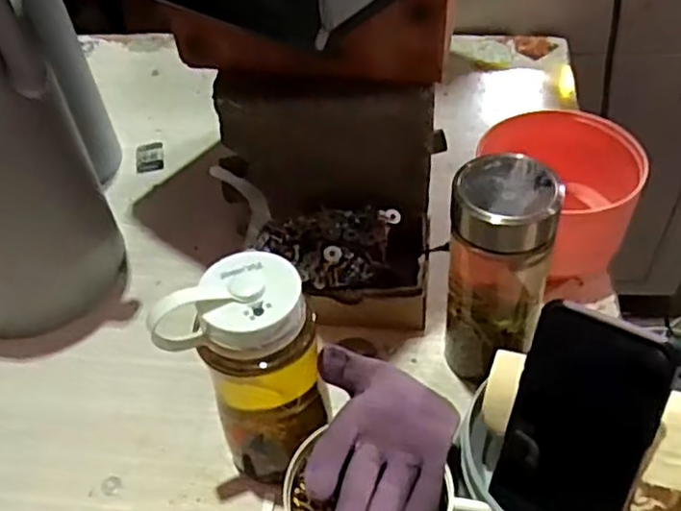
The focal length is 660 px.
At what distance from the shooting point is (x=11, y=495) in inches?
20.56

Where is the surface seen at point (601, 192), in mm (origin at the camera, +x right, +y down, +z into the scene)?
(260, -63, 660)

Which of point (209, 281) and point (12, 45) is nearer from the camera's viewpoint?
point (209, 281)

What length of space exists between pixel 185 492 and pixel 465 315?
0.850 ft

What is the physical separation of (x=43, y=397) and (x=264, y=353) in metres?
0.290

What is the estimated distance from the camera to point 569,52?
3.050 ft

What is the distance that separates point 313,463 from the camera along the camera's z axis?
1.370 ft

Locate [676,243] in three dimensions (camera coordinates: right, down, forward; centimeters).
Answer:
(64.1, -2.3, 126.2)

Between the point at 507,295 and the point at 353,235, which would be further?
the point at 353,235

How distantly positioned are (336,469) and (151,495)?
0.184 m

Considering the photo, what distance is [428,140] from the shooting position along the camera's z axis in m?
0.585

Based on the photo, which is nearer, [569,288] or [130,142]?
[569,288]

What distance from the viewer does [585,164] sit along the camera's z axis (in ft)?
2.127

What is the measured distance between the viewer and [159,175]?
788 millimetres

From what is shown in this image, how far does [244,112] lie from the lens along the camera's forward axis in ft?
1.873

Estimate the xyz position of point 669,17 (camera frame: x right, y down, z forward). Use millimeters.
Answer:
(459, -332, 922)

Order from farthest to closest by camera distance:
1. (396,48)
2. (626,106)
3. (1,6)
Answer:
(626,106)
(396,48)
(1,6)

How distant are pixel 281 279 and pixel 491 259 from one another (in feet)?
0.511

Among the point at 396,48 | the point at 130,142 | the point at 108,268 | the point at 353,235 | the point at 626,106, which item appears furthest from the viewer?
the point at 626,106

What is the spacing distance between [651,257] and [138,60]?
1000 millimetres

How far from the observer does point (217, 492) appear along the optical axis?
51.3 centimetres

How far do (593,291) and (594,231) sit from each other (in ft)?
0.212

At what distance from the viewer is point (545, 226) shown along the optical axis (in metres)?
0.446
